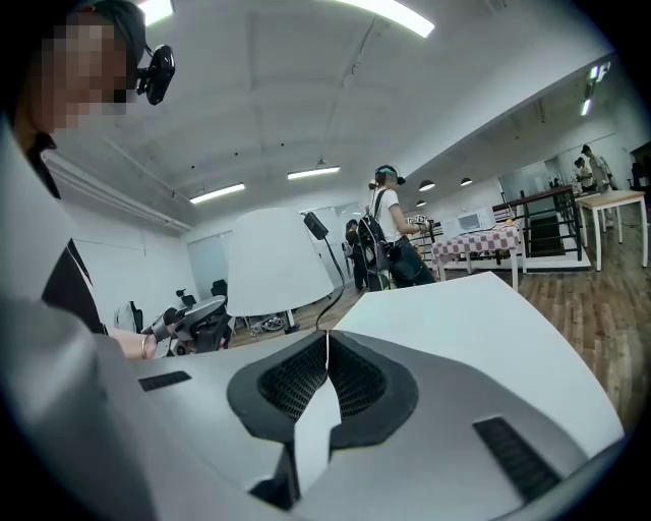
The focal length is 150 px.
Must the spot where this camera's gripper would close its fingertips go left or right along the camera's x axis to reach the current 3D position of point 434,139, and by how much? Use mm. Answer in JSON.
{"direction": "right", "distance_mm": 1882}

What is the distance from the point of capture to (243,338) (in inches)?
92.52

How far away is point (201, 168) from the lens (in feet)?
9.207

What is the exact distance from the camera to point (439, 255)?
168.0cm

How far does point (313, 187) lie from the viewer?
14.743 ft

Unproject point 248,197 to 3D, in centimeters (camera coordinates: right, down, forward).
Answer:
(-229.9, -172.0, 407.5)

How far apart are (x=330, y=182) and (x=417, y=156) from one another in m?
2.749

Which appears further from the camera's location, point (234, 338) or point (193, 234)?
point (193, 234)

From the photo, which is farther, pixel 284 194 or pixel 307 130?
pixel 284 194

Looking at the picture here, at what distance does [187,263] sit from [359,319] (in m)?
5.119

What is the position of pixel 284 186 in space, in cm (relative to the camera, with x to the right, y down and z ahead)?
(-128.4, -209.8, 430.5)

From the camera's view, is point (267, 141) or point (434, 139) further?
point (267, 141)

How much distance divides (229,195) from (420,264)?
195.67 inches

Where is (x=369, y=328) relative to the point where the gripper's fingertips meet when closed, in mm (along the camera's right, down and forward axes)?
(150, 187, 371)

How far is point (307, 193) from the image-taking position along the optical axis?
14.631ft

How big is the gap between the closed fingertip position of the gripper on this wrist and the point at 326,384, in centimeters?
28.4

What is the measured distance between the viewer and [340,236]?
15.127ft

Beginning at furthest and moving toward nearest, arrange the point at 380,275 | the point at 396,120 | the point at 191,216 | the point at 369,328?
the point at 191,216 → the point at 396,120 → the point at 380,275 → the point at 369,328

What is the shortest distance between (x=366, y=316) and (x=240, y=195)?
15.842ft

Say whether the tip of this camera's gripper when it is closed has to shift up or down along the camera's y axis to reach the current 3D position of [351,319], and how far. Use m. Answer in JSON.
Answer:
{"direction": "down", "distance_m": 0.197}

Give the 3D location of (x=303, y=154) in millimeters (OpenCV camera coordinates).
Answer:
(-583, -2554, 3405)

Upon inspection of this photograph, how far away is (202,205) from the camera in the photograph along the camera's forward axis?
3745 mm

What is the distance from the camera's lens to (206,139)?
2143mm

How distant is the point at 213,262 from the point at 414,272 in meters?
4.737

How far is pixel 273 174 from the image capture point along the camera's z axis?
4008 millimetres

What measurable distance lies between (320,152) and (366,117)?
141.9 centimetres

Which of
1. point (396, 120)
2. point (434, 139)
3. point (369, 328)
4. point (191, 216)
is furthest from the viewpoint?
point (191, 216)
